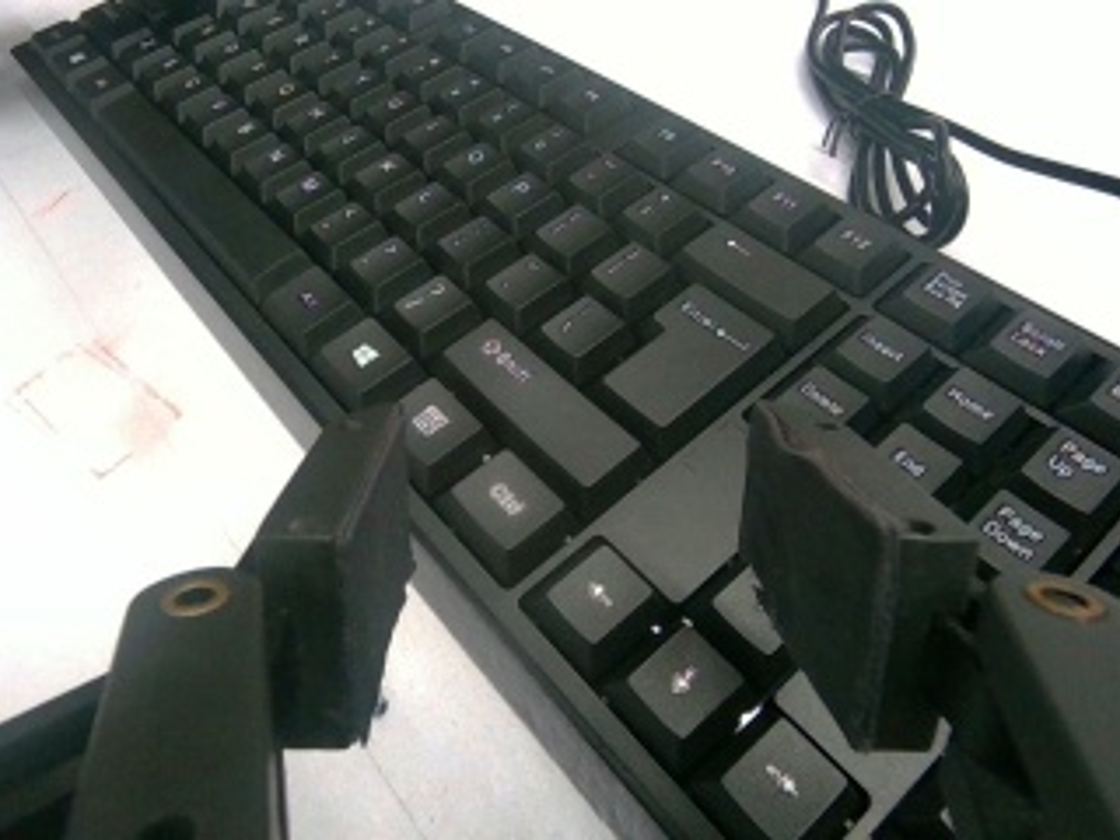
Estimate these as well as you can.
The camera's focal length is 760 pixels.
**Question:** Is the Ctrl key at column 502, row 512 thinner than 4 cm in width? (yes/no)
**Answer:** yes

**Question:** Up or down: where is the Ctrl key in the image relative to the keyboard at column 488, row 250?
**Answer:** down

